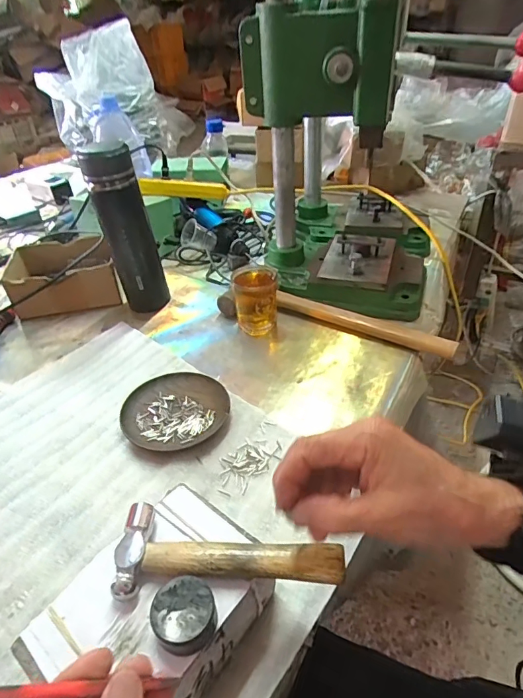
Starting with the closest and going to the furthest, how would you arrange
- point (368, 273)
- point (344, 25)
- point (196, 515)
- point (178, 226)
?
1. point (196, 515)
2. point (344, 25)
3. point (368, 273)
4. point (178, 226)

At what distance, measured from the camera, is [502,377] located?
1.300 meters

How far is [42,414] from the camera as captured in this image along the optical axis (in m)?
0.498

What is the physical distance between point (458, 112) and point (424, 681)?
1.326 meters

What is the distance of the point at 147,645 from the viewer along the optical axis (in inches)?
10.51

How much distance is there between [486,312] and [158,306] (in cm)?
90.9

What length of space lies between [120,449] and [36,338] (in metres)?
0.274

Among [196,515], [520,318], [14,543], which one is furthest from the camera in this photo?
[520,318]

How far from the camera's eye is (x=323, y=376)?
535 mm

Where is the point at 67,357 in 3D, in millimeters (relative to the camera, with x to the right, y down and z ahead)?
(-252, 12, 580)

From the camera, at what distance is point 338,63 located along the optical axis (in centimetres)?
50.8

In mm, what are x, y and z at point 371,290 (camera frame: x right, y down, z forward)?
(155, -83, 633)

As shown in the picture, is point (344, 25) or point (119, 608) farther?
point (344, 25)

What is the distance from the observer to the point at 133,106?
43.41 inches

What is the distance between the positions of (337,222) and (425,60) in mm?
291

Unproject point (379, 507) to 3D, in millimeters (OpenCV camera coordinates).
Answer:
(63, 85, 240)

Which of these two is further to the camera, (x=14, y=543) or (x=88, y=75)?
(x=88, y=75)

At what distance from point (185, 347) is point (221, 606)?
1.158ft

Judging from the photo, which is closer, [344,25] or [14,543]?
[14,543]

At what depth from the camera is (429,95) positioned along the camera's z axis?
107.8cm

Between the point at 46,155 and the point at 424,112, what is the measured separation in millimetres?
2168

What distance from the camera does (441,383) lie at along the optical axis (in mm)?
1280

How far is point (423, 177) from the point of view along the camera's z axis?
3.263 feet
